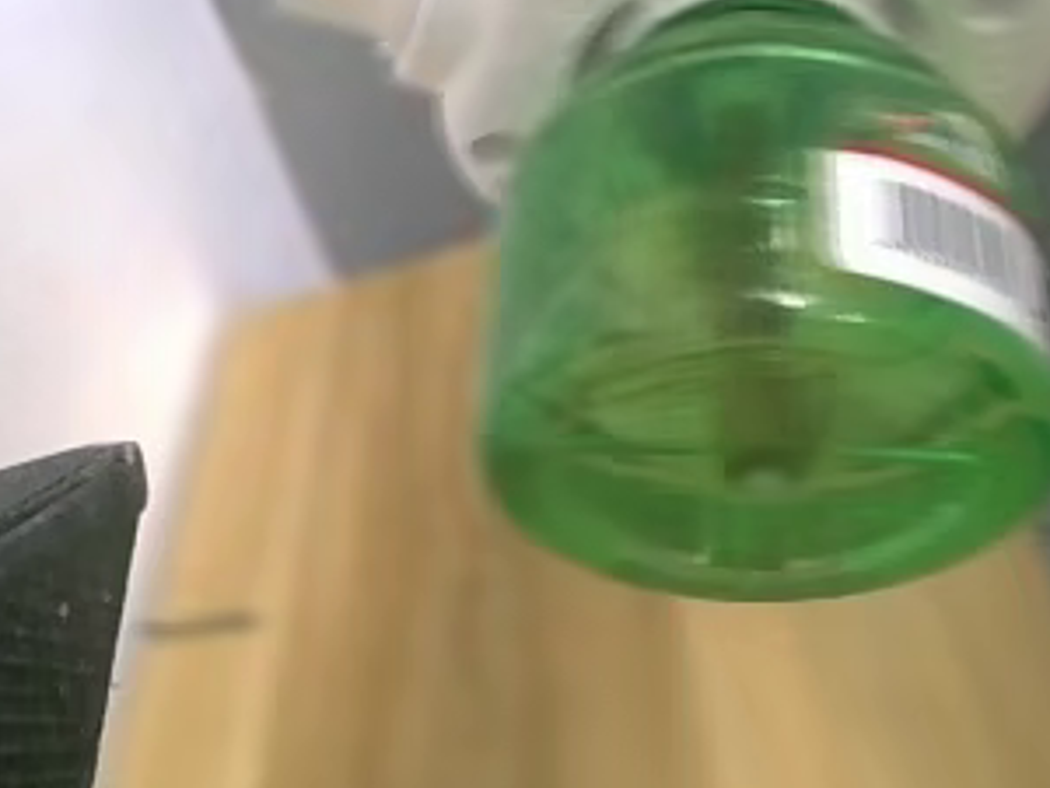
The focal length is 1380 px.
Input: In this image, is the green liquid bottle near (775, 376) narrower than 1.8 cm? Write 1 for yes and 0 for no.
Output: 0
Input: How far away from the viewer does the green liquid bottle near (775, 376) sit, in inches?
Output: Close to 3.9 in.
